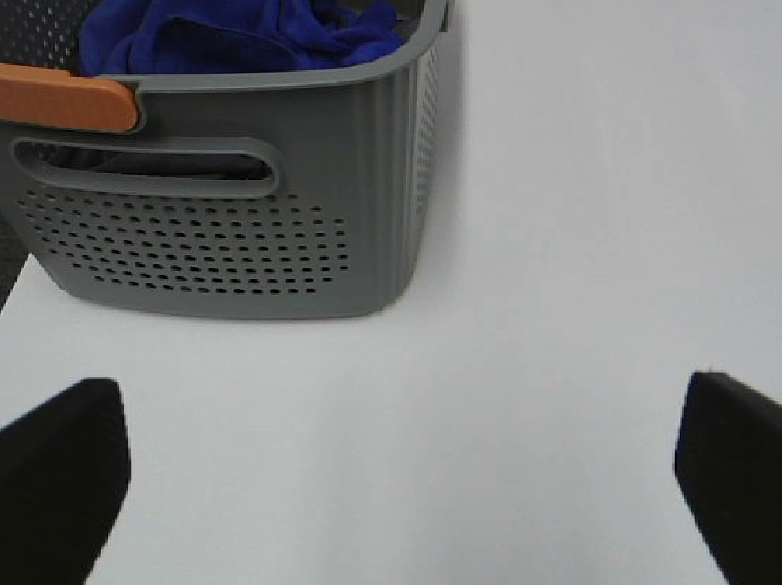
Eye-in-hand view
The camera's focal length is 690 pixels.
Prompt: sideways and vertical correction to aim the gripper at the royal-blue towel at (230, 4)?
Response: Move 114 millimeters left and 55 millimeters up to align with the royal-blue towel.

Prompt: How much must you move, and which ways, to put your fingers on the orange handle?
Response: 140 millimeters left, 29 millimeters up and 179 millimeters forward to reach the orange handle.

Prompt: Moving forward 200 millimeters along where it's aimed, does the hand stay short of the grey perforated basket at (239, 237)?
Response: Yes

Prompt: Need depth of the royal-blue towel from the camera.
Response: Depth: 486 millimeters.

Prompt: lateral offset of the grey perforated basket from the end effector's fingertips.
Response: From here, 81 millimeters left.

